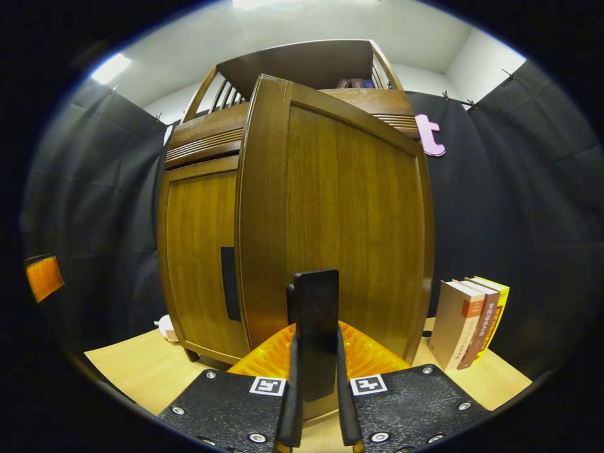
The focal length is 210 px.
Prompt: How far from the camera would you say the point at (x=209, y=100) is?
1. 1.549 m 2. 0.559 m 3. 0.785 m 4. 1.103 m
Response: 4.

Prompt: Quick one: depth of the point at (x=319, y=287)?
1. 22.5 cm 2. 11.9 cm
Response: 2.

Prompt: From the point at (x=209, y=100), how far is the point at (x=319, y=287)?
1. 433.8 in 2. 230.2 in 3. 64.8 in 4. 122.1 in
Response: 3.

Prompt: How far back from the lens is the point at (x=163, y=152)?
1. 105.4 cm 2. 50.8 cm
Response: 1.

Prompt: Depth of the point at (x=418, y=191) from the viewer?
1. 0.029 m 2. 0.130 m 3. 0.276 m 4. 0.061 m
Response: 3.

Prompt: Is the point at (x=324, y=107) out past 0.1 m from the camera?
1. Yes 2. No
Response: 1.

